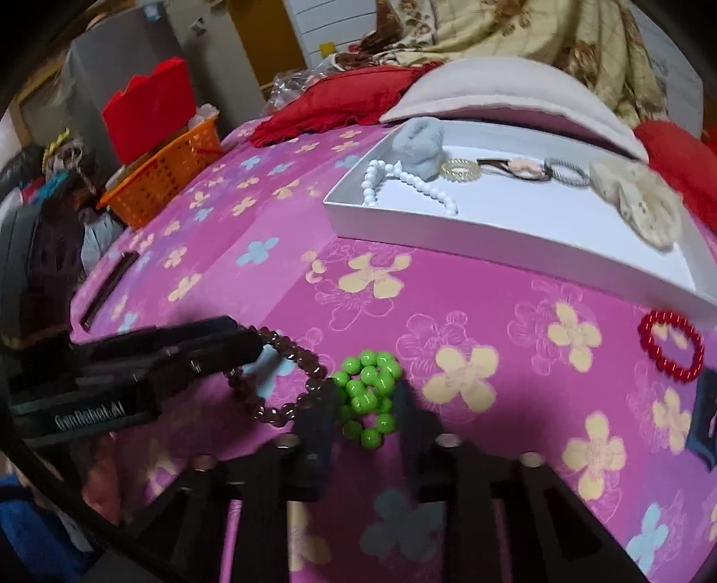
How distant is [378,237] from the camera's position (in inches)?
7.56

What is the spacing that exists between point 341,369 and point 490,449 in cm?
8.3

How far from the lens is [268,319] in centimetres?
17.9

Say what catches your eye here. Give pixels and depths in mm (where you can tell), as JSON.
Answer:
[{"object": "white tray", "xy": [515, 242], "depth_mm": 138}, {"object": "grey scrunchie", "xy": [419, 150], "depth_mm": 208}, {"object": "red bead bracelet", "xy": [670, 345]}, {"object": "pink flowered bedspread", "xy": [471, 314], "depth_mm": 145}, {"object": "green bead bracelet", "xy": [368, 398]}, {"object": "white pearl necklace", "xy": [403, 186]}]

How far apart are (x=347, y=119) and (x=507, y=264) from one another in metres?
0.427

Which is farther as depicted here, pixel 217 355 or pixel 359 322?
pixel 359 322

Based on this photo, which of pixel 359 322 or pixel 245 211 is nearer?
pixel 359 322

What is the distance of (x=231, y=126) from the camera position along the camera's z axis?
131.9cm

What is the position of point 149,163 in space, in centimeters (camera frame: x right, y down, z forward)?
(-39.8, -29.2, 34.3)

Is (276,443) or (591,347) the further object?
(591,347)

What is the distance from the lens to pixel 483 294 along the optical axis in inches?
5.92

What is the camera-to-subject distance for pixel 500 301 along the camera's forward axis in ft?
0.476

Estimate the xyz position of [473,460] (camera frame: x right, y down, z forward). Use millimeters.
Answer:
(33, 41, 68)

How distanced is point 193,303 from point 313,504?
0.639 ft

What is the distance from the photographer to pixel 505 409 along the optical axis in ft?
0.367

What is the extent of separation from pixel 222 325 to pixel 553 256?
21.0 cm

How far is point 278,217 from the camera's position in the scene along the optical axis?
0.845 ft

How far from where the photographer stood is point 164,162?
1.240ft
